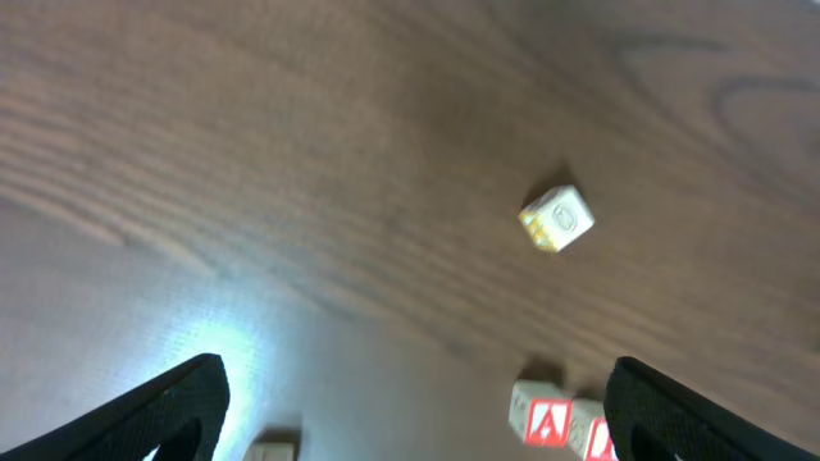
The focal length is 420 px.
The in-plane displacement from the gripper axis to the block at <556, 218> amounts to 93mm to the right and 38mm down.
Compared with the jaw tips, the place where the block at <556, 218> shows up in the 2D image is higher.
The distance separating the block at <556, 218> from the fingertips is 201mm.
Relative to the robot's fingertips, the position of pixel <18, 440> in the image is lower.
